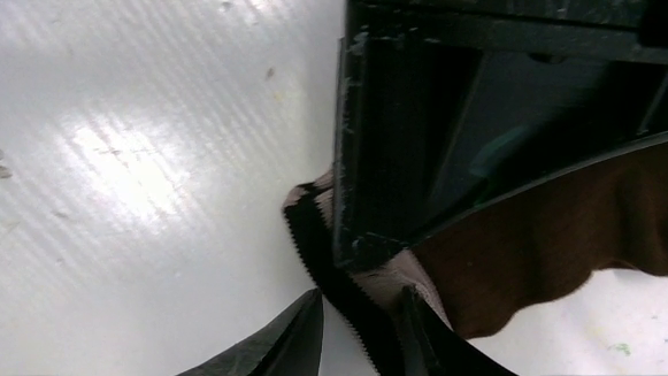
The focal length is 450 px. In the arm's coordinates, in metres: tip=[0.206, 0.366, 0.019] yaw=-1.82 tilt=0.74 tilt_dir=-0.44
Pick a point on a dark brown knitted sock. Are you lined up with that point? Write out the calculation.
Dark brown knitted sock: at (652, 210)
Where the gripper would land if lowered straight down: (360, 301)
Gap right in the image ≈ 0.108 m
Gap up in the image ≈ 0.030 m
Image right, in the arm's axes = (cos(yaw), sin(yaw)) = (cos(-1.82), sin(-1.82)) = (-0.247, -0.969)
Image up, in the arm's axes = (-sin(yaw), cos(yaw)) = (0.969, -0.247)
Move = gap right × image right + gap up × image up = 0.108 × (-0.247, -0.969) + 0.030 × (0.969, -0.247) = (0.002, -0.112) m
Target = tip + move = (0.206, 0.366) + (0.002, -0.112) = (0.208, 0.254) m
Distance to move = √(0.002² + (-0.112)²) = 0.112 m
Lined up (within 0.02 m)? 0.112 ≥ 0.02, so no
